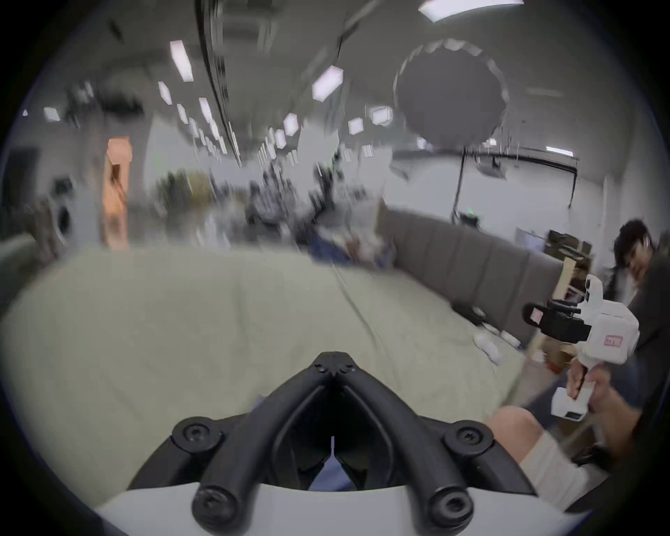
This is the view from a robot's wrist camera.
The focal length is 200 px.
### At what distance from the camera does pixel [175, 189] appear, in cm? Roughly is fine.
~471 cm

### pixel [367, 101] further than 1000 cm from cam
Nope

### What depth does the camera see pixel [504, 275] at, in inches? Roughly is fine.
~24 in

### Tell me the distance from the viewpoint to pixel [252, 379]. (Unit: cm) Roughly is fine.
~32 cm

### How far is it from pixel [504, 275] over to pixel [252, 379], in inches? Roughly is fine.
~35 in

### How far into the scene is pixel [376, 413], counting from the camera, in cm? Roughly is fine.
~6 cm

